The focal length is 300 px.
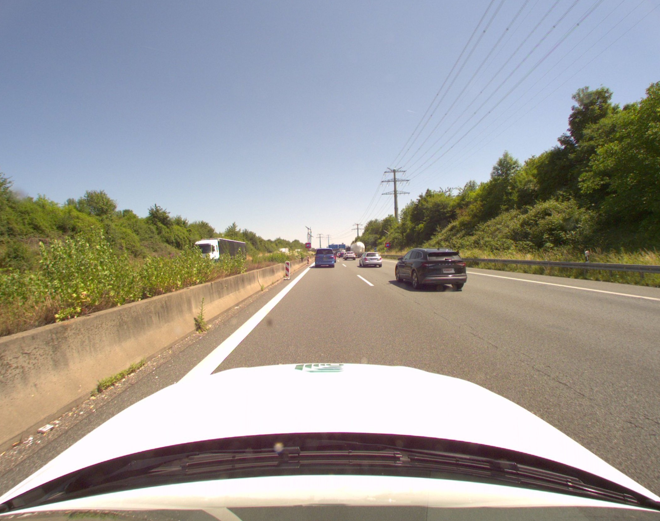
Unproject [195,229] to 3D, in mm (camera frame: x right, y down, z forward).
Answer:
(-30435, -7015, 66262)

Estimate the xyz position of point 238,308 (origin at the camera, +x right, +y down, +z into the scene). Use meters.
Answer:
(-2.54, 1.30, 8.23)

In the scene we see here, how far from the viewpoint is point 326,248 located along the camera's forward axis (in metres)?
28.8

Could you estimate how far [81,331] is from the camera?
3224 millimetres

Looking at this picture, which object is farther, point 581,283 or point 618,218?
point 618,218

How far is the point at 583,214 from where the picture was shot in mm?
21455

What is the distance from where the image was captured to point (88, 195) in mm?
41128

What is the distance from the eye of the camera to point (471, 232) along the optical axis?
129 feet

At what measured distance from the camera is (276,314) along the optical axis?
24.3 feet

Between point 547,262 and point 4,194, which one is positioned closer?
point 547,262

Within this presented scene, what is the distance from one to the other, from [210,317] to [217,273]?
132cm

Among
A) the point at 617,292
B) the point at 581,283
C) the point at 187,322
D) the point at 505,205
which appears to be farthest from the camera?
the point at 505,205

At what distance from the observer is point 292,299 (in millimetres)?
9686

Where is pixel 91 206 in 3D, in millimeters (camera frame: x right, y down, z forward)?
(-32564, -7195, 39100)

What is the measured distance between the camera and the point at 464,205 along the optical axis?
168 ft

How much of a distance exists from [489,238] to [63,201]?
53.7 m

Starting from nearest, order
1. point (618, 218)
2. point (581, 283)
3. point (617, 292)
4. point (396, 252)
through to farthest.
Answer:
point (617, 292) < point (581, 283) < point (618, 218) < point (396, 252)

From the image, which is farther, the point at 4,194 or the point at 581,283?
the point at 4,194

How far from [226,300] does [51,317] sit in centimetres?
474

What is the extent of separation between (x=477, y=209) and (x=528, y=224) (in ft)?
47.2

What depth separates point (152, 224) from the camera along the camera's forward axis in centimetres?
4978

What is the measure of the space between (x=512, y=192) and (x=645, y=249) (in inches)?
937

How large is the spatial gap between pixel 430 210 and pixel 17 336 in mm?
57920
